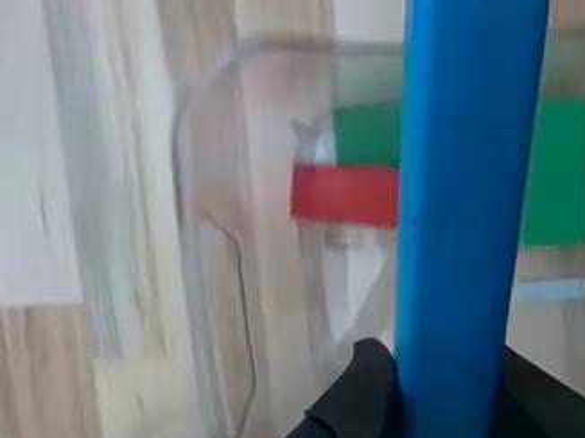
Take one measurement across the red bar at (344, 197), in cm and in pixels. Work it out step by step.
Real size ≈ 2.4 cm
Edge pixels: (344, 224), (346, 166)
Size in the image = √((346 - 344)² + (224 - 166)²) = 58 px
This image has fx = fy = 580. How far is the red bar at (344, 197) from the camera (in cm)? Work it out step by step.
Distance from the camera = focal length · real size / size in the image = 580 · 2.4 / 58 = 24.0 cm
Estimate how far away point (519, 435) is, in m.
0.076
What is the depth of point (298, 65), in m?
0.256
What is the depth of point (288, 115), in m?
0.260
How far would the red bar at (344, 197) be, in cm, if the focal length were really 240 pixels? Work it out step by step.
Distance from the camera = focal length · real size / size in the image = 240 · 2.4 / 58 = 9.9 cm
